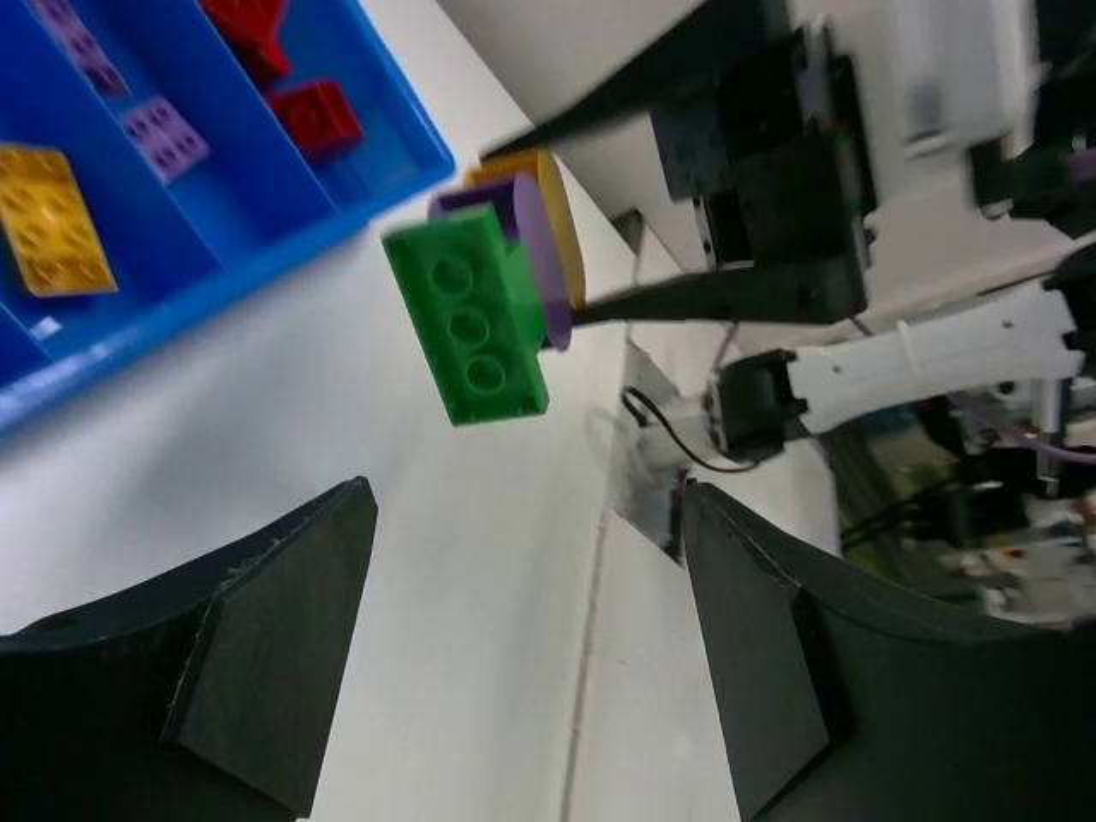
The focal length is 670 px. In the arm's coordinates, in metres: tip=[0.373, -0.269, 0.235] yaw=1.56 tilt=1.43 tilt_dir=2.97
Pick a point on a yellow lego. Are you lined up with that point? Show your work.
Yellow lego: at (52, 235)
Where the gripper would land if it went straight down: (144, 630)
Error right in the image: about -0.085 m
Error up in the image: about 0.142 m
Image right, in the arm's axes = (cos(yaw), sin(yaw)) = (cos(1.56), sin(1.56)) = (0.011, 1.000)
Image up, in the arm's axes = (-sin(yaw), cos(yaw)) = (-1.000, 0.011)
Move = error right * image right + error up * image up = -0.085 * (0.011, 1.000) + 0.142 * (-1.000, 0.011) = (-0.143, -0.083) m
Goal = tip + move = (0.373, -0.269) + (-0.143, -0.083) = (0.230, -0.352) m
Distance to move = sqrt((-0.143)^2 + (-0.083)^2) = 0.165 m
Lined up (within 0.02 m)? 0.165 >= 0.02, so no
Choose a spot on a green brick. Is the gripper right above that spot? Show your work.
Green brick: at (466, 281)
Where the gripper would land if it went straight down: (144, 630)
Error right in the image: about -0.002 m
Error up in the image: about 0.071 m
Image right, in the arm's axes = (cos(yaw), sin(yaw)) = (cos(1.56), sin(1.56)) = (0.011, 1.000)
Image up, in the arm's axes = (-sin(yaw), cos(yaw)) = (-1.000, 0.011)
Move = error right * image right + error up * image up = -0.002 * (0.011, 1.000) + 0.071 * (-1.000, 0.011) = (-0.071, -0.001) m
Goal = tip + move = (0.373, -0.269) + (-0.071, -0.001) = (0.302, -0.270) m
Distance to move = sqrt((-0.071)^2 + (-0.001)^2) = 0.071 m
Lined up (within 0.02 m)? 0.071 >= 0.02, so no
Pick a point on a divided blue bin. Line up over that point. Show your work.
Divided blue bin: at (192, 244)
Where the gripper would land if it went straight down: (144, 630)
Error right in the image: about -0.041 m (measured in the arm's xy plane; from this camera angle, the point appears right of the landing spot)
Error up in the image: about 0.150 m
Image right, in the arm's axes = (cos(yaw), sin(yaw)) = (cos(1.56), sin(1.56)) = (0.011, 1.000)
Image up, in the arm's axes = (-sin(yaw), cos(yaw)) = (-1.000, 0.011)
Move = error right * image right + error up * image up = -0.041 * (0.011, 1.000) + 0.150 * (-1.000, 0.011) = (-0.150, -0.039) m
Goal = tip + move = (0.373, -0.269) + (-0.150, -0.039) = (0.223, -0.308) m
Distance to move = sqrt((-0.150)^2 + (-0.039)^2) = 0.155 m
Lined up already (within 0.02 m)? 0.155 >= 0.02, so no
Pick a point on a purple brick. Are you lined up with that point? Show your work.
Purple brick: at (158, 129)
Where the gripper would land if it went straight down: (144, 630)
Error right in the image: about -0.064 m (measured in the arm's xy plane; from this camera angle, the point appears right of the landing spot)
Error up in the image: about 0.224 m
Image right, in the arm's axes = (cos(yaw), sin(yaw)) = (cos(1.56), sin(1.56)) = (0.011, 1.000)
Image up, in the arm's axes = (-sin(yaw), cos(yaw)) = (-1.000, 0.011)
Move = error right * image right + error up * image up = -0.064 * (0.011, 1.000) + 0.224 * (-1.000, 0.011) = (-0.225, -0.062) m
Goal = tip + move = (0.373, -0.269) + (-0.225, -0.062) = (0.148, -0.331) m
Distance to move = sqrt((-0.225)^2 + (-0.062)^2) = 0.233 m
Lined up (within 0.02 m)? 0.233 >= 0.02, so no
